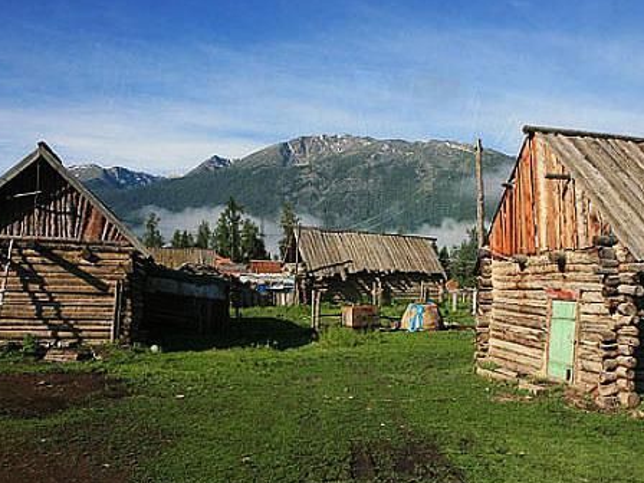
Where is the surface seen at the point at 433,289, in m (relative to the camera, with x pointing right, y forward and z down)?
(8.02, 44.82, 3.47)

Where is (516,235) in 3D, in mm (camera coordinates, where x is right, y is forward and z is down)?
(5794, 18402, -189)

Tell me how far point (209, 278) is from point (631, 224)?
722 inches

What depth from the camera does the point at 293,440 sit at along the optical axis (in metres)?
11.1

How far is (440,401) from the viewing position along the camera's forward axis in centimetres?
1454

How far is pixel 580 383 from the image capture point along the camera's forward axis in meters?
14.8

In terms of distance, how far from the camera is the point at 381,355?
21.7m

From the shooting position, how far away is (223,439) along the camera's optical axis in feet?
36.6

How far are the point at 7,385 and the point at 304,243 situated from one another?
28.0 m

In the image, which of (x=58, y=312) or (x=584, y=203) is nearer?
(x=584, y=203)

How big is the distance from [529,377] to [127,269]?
13.2m

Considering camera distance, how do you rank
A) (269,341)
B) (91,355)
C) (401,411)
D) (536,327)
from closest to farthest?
(401,411)
(536,327)
(91,355)
(269,341)

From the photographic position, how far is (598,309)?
14393 mm

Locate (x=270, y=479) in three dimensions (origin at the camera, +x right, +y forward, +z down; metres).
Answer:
(-0.72, 9.00, 3.38)

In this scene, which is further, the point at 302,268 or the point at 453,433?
the point at 302,268

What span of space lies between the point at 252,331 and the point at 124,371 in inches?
424

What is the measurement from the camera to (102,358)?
2012 cm

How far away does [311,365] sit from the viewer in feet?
64.5

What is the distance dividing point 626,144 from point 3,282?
19.6 meters

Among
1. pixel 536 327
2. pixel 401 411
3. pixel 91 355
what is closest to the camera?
pixel 401 411

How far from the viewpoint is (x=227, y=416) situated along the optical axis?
509 inches

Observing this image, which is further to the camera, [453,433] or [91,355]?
[91,355]

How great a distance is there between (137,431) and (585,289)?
10537 mm
